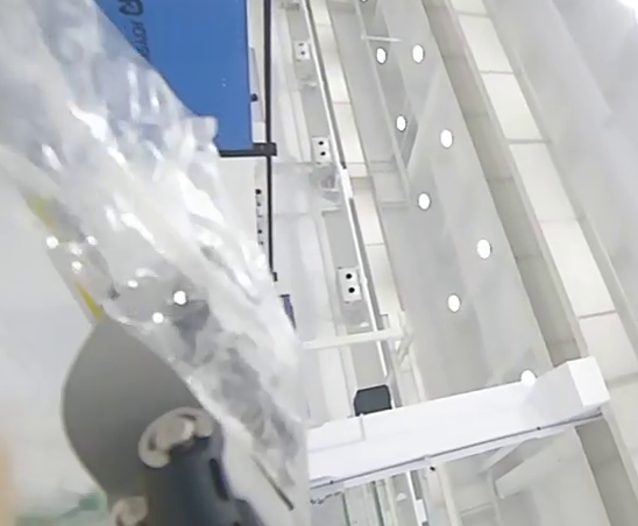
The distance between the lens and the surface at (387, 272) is 762.7 cm.
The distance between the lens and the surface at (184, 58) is 273.3 cm.
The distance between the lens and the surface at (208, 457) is 8.4 cm.
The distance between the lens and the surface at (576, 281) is 543.0 cm.
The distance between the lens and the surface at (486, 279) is 652.8 cm.
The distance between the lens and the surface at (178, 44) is 267.6 cm.
